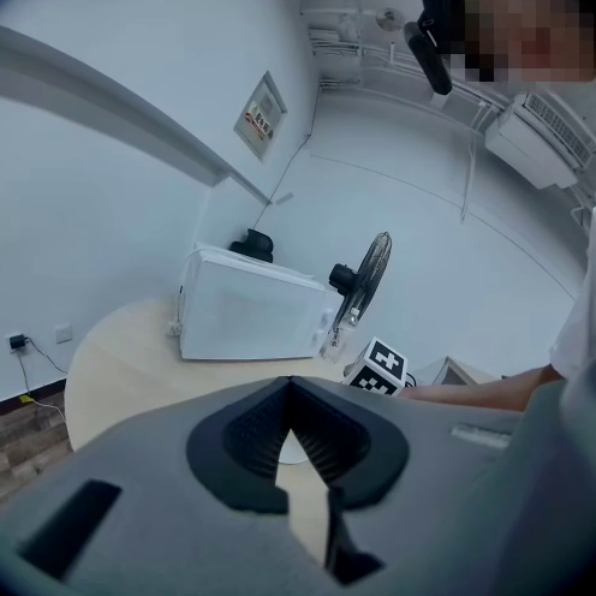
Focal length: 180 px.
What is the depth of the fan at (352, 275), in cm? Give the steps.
Real size: about 33.8 cm
Edge pixels: (334, 266), (377, 288)
Size in the image = sqrt((377 - 334)^2 + (288 - 266)^2) = 48 px
Distance = focal length * real size / size in the image = 180 * 33.8 / 48 = 126.7 cm
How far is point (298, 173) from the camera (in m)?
1.65
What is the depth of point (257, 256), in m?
1.59
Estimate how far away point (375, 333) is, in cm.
158.3
